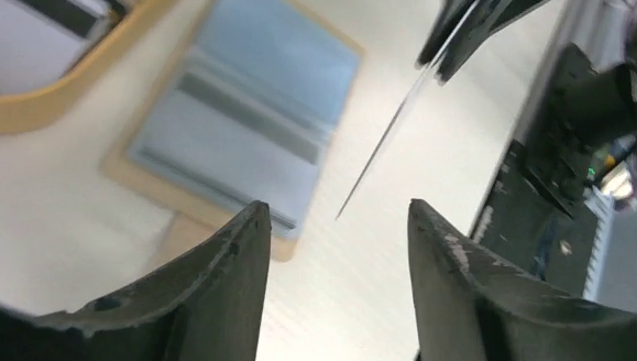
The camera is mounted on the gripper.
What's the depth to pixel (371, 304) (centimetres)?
27.6 centimetres or so.
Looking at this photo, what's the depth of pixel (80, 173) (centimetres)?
Close to 22.0 centimetres.
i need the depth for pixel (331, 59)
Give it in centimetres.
The depth is 30.6 centimetres.
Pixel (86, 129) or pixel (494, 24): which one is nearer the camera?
Going with pixel (494, 24).
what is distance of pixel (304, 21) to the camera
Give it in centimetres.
Roughly 30.8 centimetres.
